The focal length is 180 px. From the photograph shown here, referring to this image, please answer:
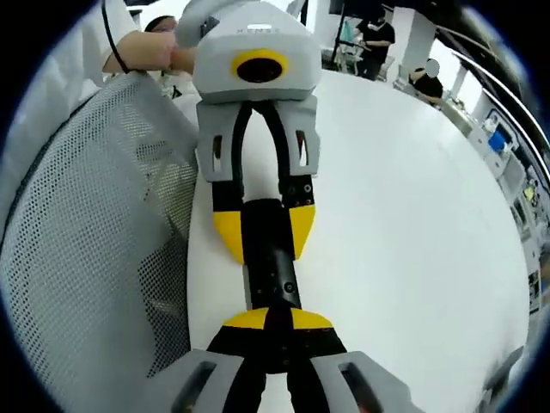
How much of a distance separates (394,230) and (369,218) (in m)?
0.04

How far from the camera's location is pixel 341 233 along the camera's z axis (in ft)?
0.57

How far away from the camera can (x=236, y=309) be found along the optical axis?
0.444 ft

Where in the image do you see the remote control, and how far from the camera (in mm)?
(268, 271), 136 mm

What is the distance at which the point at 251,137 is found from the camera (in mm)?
245

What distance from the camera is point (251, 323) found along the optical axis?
0.268ft

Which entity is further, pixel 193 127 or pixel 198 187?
pixel 193 127

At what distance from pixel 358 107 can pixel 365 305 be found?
0.41 meters

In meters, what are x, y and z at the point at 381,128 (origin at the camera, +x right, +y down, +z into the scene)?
(0.216, -0.185, 0.292)

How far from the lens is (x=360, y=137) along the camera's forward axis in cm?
26.4

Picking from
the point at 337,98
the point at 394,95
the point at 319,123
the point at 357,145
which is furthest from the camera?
the point at 394,95

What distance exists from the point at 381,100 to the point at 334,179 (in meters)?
0.45

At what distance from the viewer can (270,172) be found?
0.689 feet

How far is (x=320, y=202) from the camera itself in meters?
0.19

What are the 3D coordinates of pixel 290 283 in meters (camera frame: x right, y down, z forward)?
(0.011, 0.050, 0.134)

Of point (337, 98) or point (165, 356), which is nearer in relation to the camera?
point (165, 356)

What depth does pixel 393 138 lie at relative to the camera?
278 millimetres

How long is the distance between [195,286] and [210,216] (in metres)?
0.07
